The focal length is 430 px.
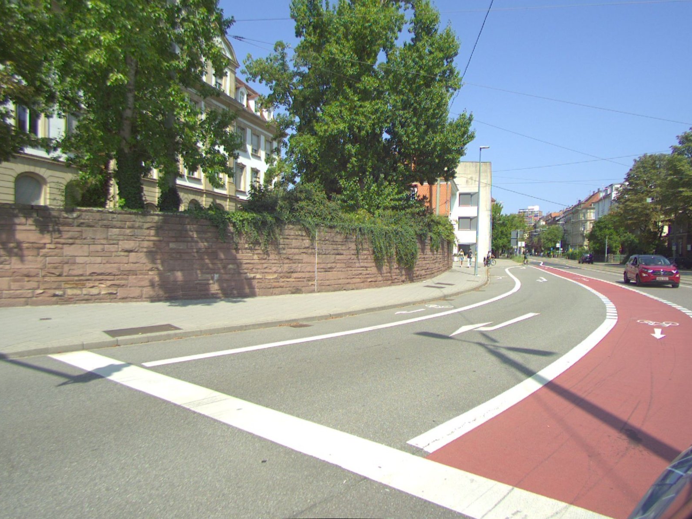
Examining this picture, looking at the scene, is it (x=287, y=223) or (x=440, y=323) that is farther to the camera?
(x=287, y=223)

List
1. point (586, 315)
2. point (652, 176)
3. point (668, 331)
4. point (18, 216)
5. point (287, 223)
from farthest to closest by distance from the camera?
point (652, 176), point (287, 223), point (586, 315), point (18, 216), point (668, 331)

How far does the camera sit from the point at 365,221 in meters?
18.3

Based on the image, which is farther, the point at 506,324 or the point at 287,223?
the point at 287,223

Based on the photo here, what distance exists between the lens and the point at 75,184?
1526cm

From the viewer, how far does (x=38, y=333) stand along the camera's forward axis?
23.8 feet

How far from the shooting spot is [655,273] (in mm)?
21882

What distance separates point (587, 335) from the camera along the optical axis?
836cm

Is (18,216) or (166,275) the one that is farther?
(166,275)

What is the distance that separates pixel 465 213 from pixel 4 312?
57.6 meters

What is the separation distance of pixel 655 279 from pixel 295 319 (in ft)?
67.7

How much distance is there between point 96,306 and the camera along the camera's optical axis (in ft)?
33.0

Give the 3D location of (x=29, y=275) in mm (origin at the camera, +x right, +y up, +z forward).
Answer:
(-7540, -375, 10045)

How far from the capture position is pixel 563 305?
1341cm

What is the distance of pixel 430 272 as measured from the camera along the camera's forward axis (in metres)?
24.2

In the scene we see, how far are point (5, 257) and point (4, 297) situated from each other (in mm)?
913

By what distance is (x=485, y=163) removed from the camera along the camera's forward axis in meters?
60.4

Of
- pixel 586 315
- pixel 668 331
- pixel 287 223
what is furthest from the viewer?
pixel 287 223

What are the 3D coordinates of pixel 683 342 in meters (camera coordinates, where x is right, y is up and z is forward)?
(5.97, -1.41, 7.77)

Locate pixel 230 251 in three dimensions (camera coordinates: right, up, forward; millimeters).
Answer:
(-3450, 219, 12737)

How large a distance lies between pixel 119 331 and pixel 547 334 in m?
8.13

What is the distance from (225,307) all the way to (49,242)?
4.45 m

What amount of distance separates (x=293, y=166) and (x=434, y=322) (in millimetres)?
21456
